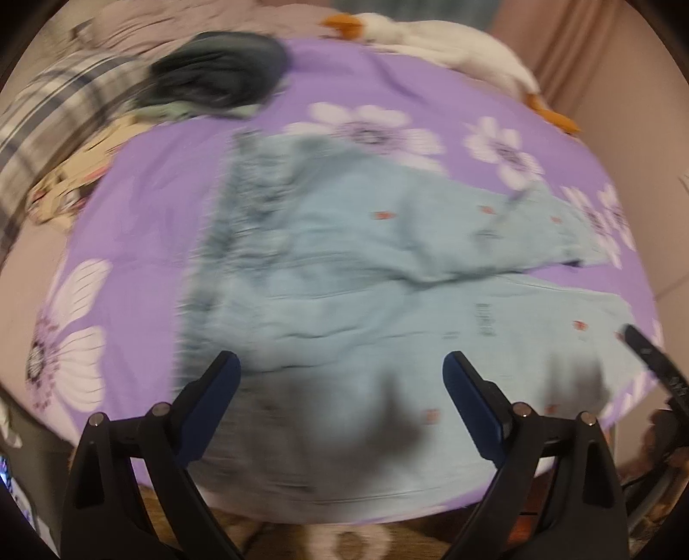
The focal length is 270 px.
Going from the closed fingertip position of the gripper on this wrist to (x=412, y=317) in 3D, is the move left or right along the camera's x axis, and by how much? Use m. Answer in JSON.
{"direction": "right", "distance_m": 0.052}

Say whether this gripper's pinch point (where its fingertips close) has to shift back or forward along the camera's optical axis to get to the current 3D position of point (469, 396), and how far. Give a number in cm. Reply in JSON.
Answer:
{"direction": "back", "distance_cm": 4.5}

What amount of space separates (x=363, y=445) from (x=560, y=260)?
34.5 centimetres

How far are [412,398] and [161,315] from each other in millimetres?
197

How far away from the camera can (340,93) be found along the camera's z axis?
0.394 m

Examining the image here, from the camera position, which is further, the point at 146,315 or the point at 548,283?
the point at 548,283

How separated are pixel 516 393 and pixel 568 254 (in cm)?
24.8

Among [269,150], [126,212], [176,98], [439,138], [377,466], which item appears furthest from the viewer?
[439,138]

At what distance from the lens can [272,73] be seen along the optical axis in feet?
0.973

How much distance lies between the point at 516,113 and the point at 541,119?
0.457ft

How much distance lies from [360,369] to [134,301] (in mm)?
186

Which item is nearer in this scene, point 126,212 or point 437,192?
point 126,212

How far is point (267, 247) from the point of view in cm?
18.2

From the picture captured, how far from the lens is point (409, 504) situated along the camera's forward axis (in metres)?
0.130

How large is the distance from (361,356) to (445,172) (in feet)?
0.919

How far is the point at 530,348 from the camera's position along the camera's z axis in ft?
0.669

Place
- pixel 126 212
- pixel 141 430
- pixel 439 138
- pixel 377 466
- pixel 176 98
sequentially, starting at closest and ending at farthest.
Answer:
pixel 141 430 → pixel 377 466 → pixel 126 212 → pixel 176 98 → pixel 439 138

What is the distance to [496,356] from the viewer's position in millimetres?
196

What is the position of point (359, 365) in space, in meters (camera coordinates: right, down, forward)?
(0.010, 0.057, 0.173)

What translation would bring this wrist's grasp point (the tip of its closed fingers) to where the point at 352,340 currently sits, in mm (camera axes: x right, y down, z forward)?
(5, 6, 48)

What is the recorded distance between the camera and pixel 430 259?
215 mm

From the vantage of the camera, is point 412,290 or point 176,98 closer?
point 412,290

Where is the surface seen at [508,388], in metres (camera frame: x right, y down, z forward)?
(0.141, 0.092, 0.183)

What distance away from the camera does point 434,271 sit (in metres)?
0.212

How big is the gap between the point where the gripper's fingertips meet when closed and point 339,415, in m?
0.056

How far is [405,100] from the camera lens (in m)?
0.418

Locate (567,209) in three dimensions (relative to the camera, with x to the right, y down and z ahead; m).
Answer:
(0.394, -0.129, 0.331)
